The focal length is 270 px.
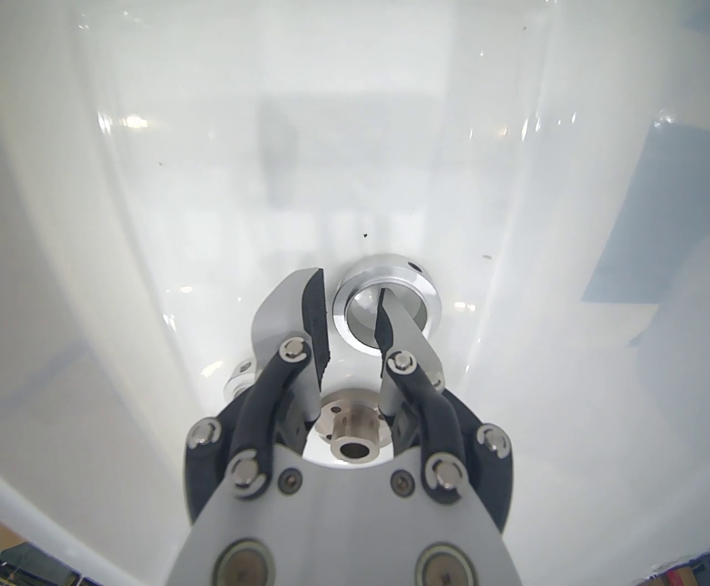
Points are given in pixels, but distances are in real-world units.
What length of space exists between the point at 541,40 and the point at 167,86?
13.5 centimetres

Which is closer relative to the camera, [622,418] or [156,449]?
[622,418]

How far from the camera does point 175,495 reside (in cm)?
24.6

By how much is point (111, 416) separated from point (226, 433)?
0.180 metres

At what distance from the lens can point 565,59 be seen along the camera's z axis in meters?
0.082

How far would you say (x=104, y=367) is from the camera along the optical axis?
6.87 inches

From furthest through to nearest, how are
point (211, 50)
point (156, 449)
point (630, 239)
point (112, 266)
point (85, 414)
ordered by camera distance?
point (156, 449) → point (85, 414) → point (112, 266) → point (630, 239) → point (211, 50)

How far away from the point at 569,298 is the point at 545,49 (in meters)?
0.104

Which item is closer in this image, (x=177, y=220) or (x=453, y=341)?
(x=177, y=220)

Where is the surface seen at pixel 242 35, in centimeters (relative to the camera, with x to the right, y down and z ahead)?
(-3.6, -9.1, 8.6)

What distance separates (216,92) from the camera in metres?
0.095

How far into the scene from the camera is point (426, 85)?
90 mm

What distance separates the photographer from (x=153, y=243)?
12.7 cm

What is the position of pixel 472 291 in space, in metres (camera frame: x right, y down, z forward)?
(0.061, -0.003, 0.128)

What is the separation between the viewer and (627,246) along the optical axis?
4.35 inches

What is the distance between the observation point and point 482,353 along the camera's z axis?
5.76 inches

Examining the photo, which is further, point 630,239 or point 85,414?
point 85,414

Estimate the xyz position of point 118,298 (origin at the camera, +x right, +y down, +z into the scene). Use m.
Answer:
(-0.129, 0.001, 0.145)

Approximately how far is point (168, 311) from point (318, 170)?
0.374 feet

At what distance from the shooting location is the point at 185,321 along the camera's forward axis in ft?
0.491

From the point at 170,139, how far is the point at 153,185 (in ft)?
0.073

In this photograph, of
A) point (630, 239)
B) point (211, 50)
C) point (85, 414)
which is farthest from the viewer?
point (85, 414)

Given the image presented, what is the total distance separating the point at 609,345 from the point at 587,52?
140mm
